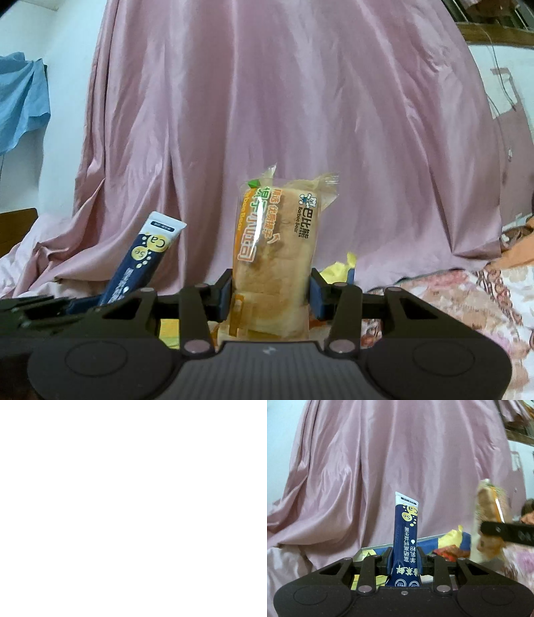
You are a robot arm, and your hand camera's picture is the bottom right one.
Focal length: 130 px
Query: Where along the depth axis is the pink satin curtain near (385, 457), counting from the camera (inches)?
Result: Approx. 21.3 inches.
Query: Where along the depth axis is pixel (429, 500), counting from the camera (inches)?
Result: Approx. 20.0 inches.
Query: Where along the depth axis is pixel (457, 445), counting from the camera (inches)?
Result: Approx. 18.9 inches.
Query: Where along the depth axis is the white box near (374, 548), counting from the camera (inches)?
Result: Approx. 17.1 inches.
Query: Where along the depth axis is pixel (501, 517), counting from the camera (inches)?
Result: Approx. 5.6 inches.
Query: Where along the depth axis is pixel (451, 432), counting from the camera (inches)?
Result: Approx. 18.1 inches.
